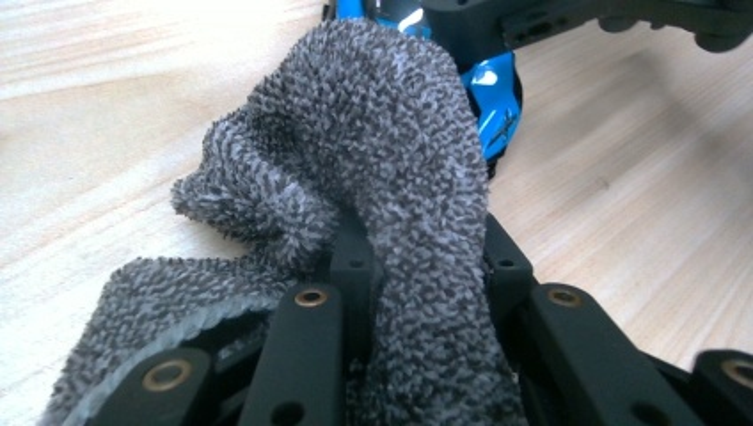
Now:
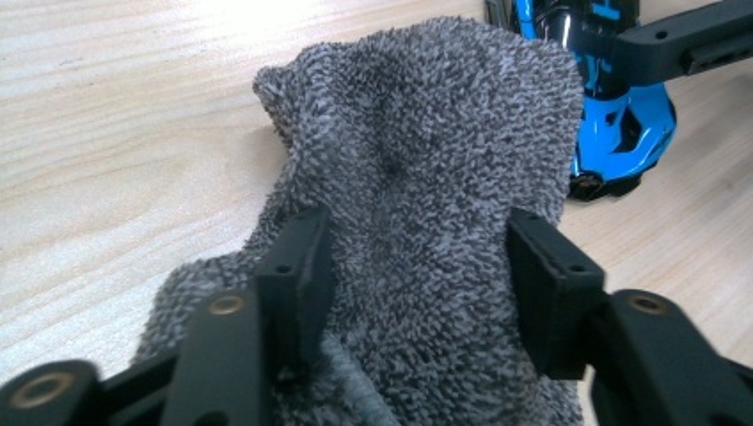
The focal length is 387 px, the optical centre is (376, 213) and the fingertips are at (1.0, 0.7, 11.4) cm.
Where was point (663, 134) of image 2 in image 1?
[505, 118]
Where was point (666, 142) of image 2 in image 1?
[512, 129]
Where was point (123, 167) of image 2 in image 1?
out of view
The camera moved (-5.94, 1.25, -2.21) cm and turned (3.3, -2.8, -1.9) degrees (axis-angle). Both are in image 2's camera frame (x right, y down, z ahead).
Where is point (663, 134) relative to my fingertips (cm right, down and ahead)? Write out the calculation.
In image 1: (505, 118)
Lens distortion: small
Without the rotation = (505, 118) rotated by (-3.3, 2.8, 1.9) degrees = (527, 145)
Shift in x = 527 - 663 = -136 px
Pixels from centre = 527 - 376 = 151 px
Depth = (focal length * move right - pixels from centre * move ahead) / shift = (387 * (-5.94) - 151 * (-2.21)) / (-136) = (-2298.78 - (-333.71)) / (-136) = -1965.07 / (-136) = 14.4 cm
Right of the camera ~ 10.8 cm
Down from the camera ~ -3.0 cm
From the fingertips = (right, down, depth) - fingertips = (10.8, -3.0, 14.4) - (1.0, 0.7, 11.4) = (9.8, -3.7, 3.0) cm
Between the fingers? no
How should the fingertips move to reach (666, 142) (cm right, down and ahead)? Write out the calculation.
In image 1: (512, 129)
Lens distortion: small
Without the rotation = (512, 129) rotated by (-3.3, 2.8, 1.9) degrees = (534, 156)
Shift in x = 534 - 666 = -132 px
Pixels from centre = 534 - 376 = 158 px
Depth = (focal length * move right - pixels from centre * move ahead) / shift = (387 * (-5.94) - 158 * (-2.21)) / (-132) = (-2298.78 - (-349.18)) / (-132) = -1949.6 / (-132) = 14.8 cm
Right of the camera = (x - centre x) * depth / focal length = (666 - 376) * 14.8 / 387 = 11.1 cm
Down from the camera = (y - centre y) * depth / focal length = (142 - 213) * 14.8 / 387 = -2.7 cm
From the fingertips = (right, down, depth) - fingertips = (11.1, -2.7, 14.8) - (1.0, 0.7, 11.4) = (10.1, -3.4, 3.4) cm
Between the fingers? no
